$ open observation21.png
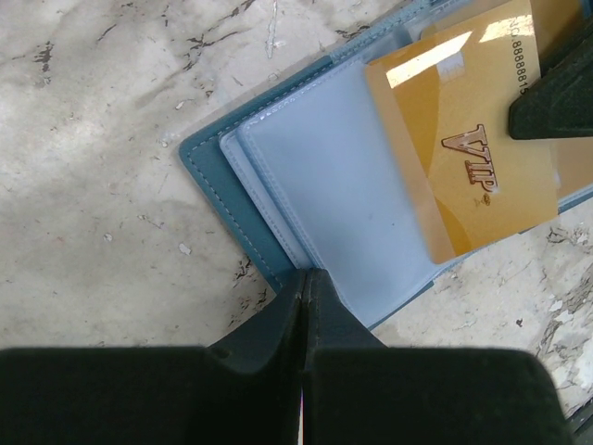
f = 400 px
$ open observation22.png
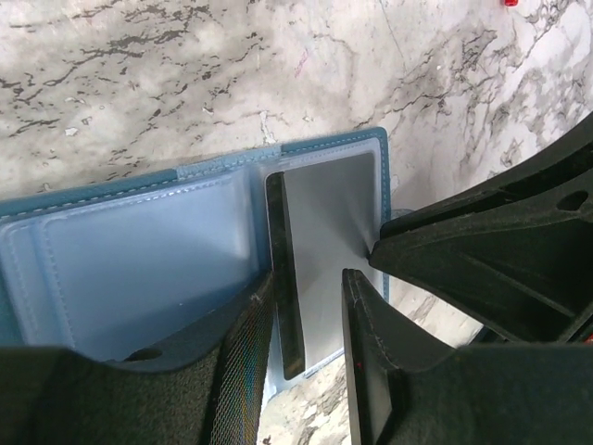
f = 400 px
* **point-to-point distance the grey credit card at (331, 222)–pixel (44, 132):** 100 mm
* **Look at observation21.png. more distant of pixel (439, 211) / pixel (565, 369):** pixel (565, 369)
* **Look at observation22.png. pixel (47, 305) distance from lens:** 108 mm
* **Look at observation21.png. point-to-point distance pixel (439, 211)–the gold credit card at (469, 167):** 20 mm
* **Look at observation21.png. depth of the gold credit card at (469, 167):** 144 mm
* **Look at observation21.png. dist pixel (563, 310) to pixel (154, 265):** 205 mm
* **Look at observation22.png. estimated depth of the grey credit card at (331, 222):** 165 mm
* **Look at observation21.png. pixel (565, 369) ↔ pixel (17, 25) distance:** 287 mm
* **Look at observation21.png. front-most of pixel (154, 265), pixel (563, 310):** pixel (154, 265)
